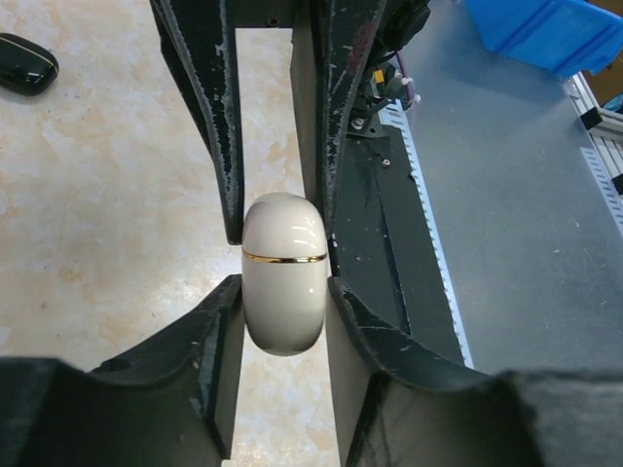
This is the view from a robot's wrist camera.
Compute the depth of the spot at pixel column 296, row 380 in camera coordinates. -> 32 cm
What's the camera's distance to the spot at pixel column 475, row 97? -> 61 cm
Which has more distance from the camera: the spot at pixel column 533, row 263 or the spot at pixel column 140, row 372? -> the spot at pixel column 533, row 263
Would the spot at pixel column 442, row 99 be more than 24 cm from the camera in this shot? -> yes
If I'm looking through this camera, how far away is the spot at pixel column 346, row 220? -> 41 cm
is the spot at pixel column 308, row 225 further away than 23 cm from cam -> no
